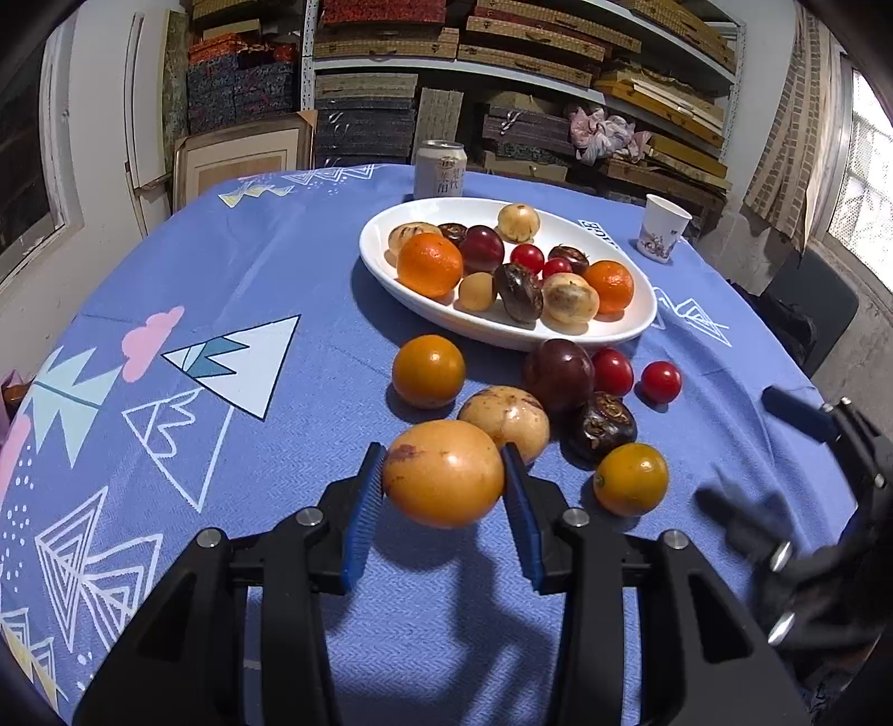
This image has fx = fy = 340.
In a NumPy image array indexed as img[row, col] with row 0 at the top, is the row index of the paper cup larger than that of the dark brown fruit @ (604, 426)? no
If a line-scan sensor read this frame column by column starting from the right edge, which would it capture first, the paper cup or the yellow-orange fruit @ (442, 473)? the paper cup
Does the yellow-orange fruit @ (442, 473) sit sideways between the paper cup and the image's left edge? yes
In a top-to-bottom list of what's in the photo, would the dark brown fruit @ (604, 426) be placed ahead of the paper cup? no
